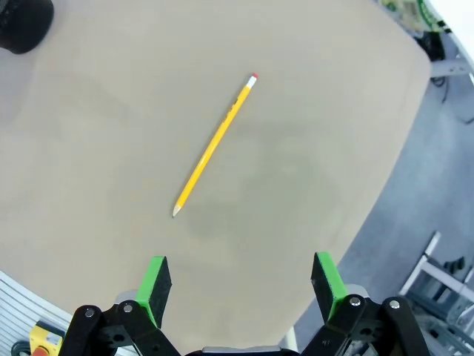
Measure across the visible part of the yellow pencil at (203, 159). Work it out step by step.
True span: about 18.2 cm
Edge pixels: (172, 214), (255, 73)
Span in pixels = sqrt((255 - 172)^2 + (214 - 73)^2) = 164 px
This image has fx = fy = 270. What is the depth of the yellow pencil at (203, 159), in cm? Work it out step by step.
Depth = focal length * true span / span in pixels = 270 * 18.2 / 164 = 30.0 cm
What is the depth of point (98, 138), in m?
0.270
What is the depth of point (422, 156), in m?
1.402
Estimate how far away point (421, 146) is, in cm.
138.5
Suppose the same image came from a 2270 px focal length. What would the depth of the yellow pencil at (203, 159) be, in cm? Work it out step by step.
Depth = focal length * true span / span in pixels = 2270 * 18.2 / 164 = 251.9 cm
